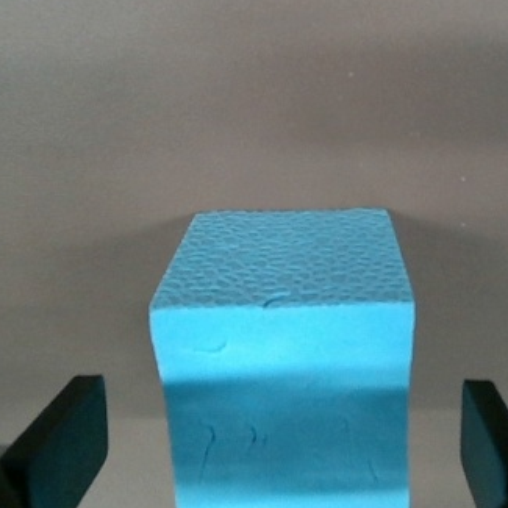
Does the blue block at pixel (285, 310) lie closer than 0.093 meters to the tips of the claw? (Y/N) Y.
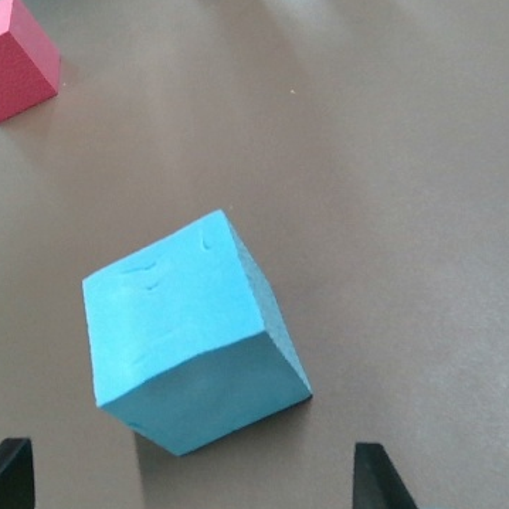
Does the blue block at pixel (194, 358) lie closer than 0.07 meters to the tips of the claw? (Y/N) Y.
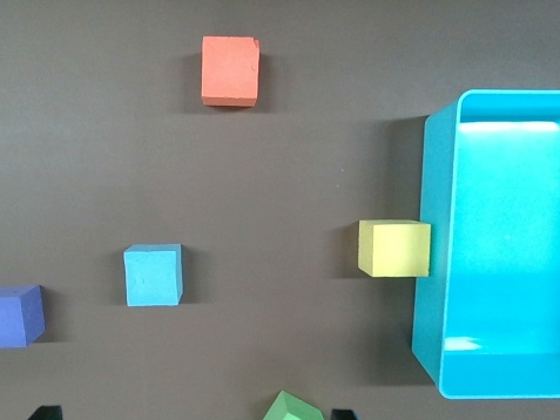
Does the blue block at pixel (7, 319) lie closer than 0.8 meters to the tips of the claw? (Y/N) Y.
